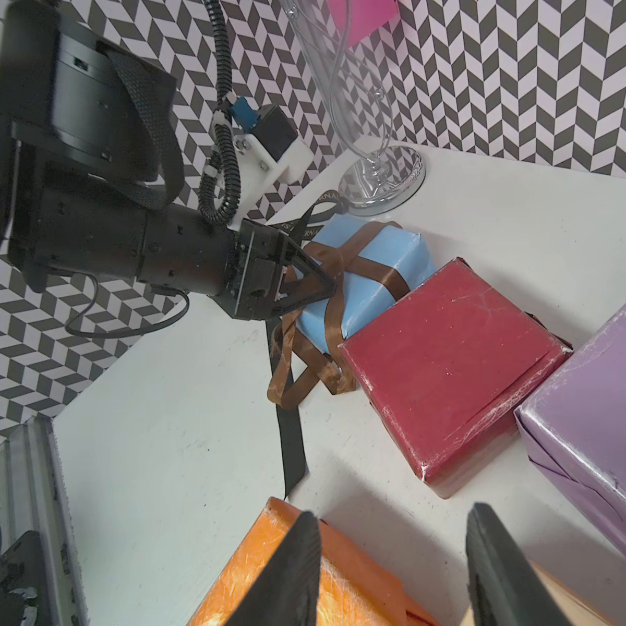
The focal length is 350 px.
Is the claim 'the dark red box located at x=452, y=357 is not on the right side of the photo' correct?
no
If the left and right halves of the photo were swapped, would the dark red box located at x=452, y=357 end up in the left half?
yes
